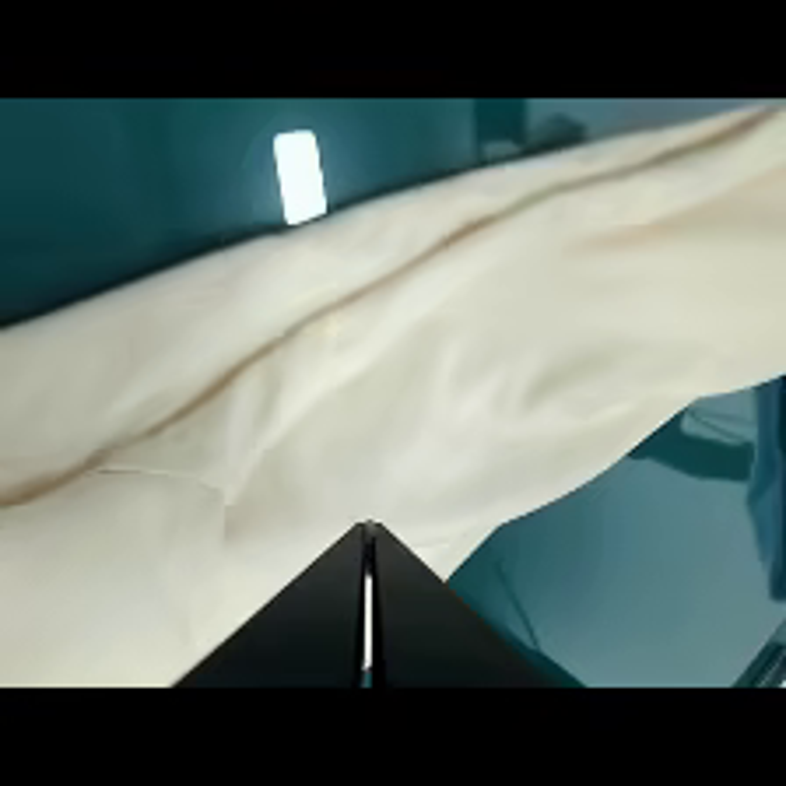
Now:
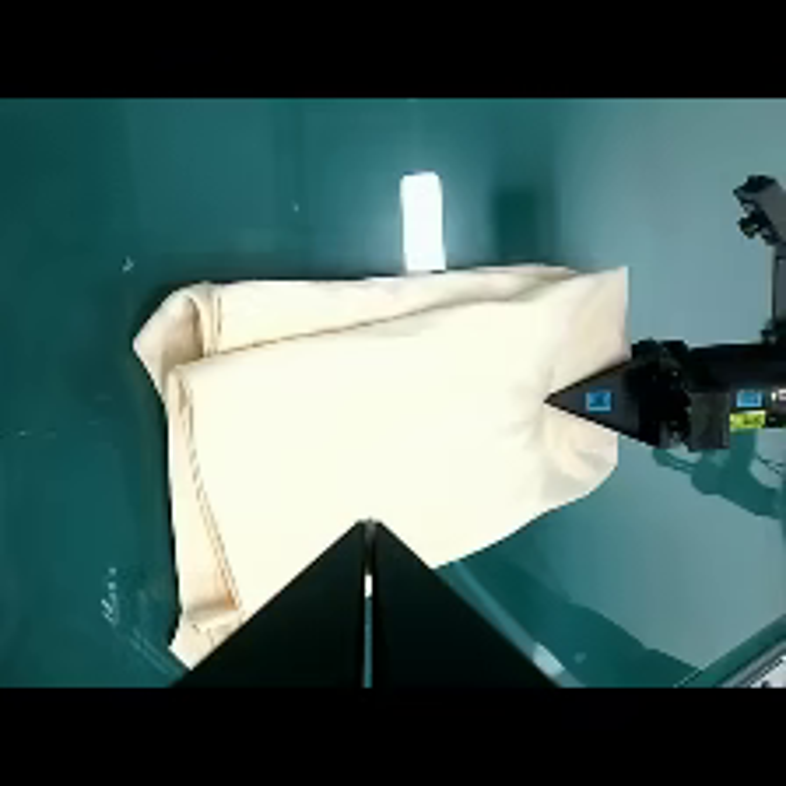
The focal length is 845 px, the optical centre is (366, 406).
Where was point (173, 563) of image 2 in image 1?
out of view
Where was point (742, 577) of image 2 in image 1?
[719, 629]
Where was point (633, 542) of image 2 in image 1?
[586, 640]
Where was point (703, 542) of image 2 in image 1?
[673, 603]
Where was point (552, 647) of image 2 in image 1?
out of view
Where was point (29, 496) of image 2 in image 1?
out of view
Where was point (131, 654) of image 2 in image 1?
out of view
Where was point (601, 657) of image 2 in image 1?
out of view
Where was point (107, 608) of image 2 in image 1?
out of view
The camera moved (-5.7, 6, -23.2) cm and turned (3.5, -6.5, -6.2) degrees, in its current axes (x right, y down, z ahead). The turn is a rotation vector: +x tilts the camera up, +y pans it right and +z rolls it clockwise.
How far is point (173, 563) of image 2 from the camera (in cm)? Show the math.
Same point in image 1: out of view, so can't triangulate
Estimated depth ≈ 42.2 cm
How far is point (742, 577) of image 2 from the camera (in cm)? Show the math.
Same point in image 1: (719, 629)
Lens distortion: small
With the camera's turn undone = (719, 629) rotated by (-3.5, 6.5, 6.2) degrees = (814, 745)
Disparity in y = 745 - 577 = 168 px
Pixels from centre = 745 - 406 = 339 px
Depth = (focal length · move down - pixels from centre · move ahead) / disparity = (845 · 6 - 339 · (-23.2)) / 168 = (5070 - (-7864.8)) / 168 = 12934.8 / 168 = 77.0 cm
